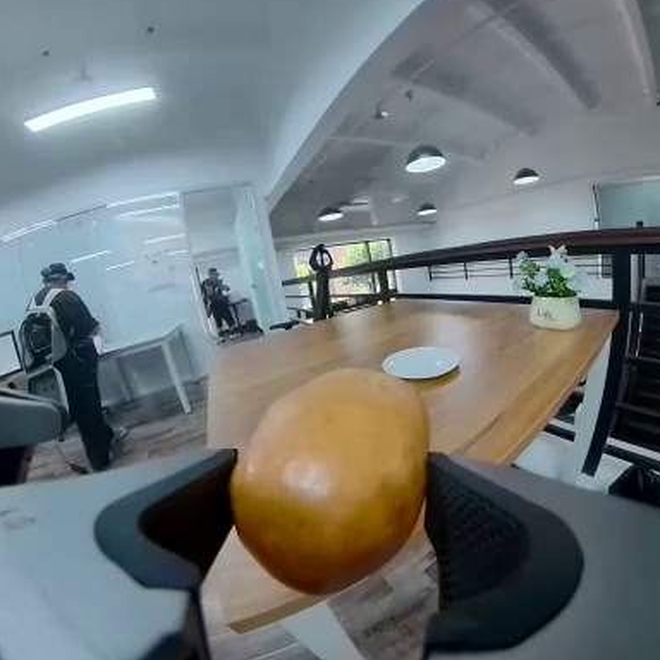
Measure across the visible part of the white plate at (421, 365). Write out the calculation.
Actual size: about 15.5 cm
Opposite edges: (382, 363), (458, 363)
Apparent size = 458 - 382 = 76 px
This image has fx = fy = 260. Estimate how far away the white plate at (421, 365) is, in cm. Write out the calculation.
Distance = focal length * actual size / apparent size = 260 * 15.5 / 76 = 53.0 cm
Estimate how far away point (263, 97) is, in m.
2.542
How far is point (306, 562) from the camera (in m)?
0.062
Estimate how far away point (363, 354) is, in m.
0.646
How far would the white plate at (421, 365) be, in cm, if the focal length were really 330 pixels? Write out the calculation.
Distance = focal length * actual size / apparent size = 330 * 15.5 / 76 = 67.3 cm
